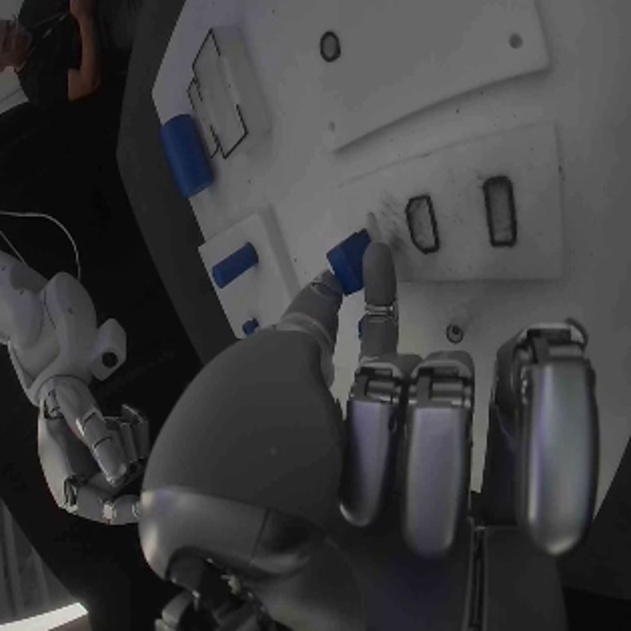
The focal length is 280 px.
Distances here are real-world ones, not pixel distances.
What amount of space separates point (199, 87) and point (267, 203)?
0.302 ft

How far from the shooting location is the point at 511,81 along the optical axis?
0.237ft

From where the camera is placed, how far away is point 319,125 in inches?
5.29

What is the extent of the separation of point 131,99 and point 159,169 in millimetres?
112

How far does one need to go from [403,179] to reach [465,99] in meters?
0.041

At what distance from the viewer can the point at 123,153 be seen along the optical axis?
0.433 m

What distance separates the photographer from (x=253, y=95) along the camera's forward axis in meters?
0.155

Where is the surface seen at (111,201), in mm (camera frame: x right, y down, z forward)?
(-865, -390, 945)

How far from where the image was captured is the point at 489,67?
0.232 feet

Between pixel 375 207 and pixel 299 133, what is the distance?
6.4cm

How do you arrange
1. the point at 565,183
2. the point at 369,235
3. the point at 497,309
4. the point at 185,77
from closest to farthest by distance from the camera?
1. the point at 565,183
2. the point at 497,309
3. the point at 369,235
4. the point at 185,77

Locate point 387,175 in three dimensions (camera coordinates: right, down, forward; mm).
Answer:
(34, -54, 122)

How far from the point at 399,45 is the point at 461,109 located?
0.033m

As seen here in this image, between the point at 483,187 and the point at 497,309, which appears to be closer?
the point at 483,187

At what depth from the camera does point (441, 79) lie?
0.085 meters

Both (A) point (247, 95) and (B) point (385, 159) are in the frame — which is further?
(A) point (247, 95)

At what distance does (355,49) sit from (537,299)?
124 mm

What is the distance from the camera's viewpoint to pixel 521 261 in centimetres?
9.4

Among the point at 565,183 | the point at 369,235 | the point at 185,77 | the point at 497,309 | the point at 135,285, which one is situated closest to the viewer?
the point at 565,183

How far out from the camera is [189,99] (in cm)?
21.1

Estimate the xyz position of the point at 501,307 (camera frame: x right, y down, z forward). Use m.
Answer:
(0.092, -0.004, 0.117)

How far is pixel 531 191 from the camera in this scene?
8.0cm

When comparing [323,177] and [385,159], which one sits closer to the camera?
[385,159]
